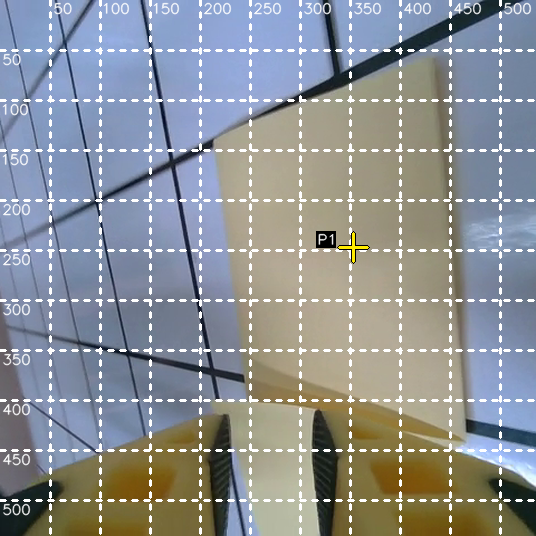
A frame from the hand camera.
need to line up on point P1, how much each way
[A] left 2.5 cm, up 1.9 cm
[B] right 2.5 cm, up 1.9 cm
B
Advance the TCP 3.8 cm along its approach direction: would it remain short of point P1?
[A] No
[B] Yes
B
